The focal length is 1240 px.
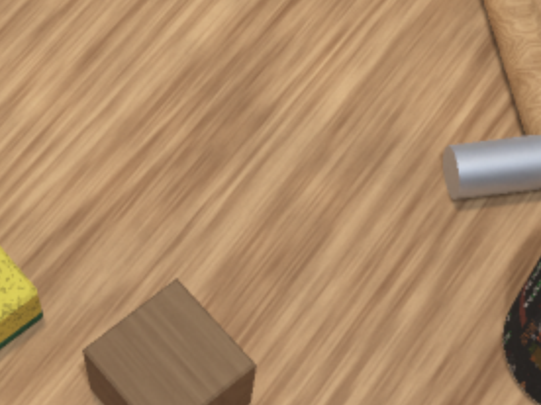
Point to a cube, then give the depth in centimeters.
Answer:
[169, 374], 52.4 centimeters

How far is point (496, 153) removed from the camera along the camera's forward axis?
0.62 metres

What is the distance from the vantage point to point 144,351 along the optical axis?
0.53 metres

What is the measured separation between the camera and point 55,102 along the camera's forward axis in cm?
64.5

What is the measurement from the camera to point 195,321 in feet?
1.76

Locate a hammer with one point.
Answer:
(516, 22)

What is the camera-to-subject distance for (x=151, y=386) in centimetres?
52.1

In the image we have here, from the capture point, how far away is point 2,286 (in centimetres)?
56.1

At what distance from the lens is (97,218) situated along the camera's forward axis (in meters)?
0.61
